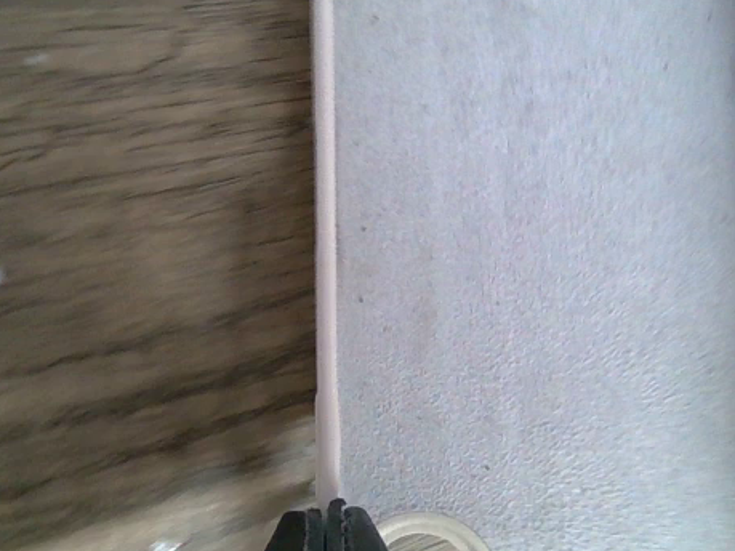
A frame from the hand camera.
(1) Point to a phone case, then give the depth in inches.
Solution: (556,250), 5.3 in
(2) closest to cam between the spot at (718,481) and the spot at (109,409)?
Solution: The spot at (109,409)
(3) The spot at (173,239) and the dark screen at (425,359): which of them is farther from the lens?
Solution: There isn't a dark screen in this view.
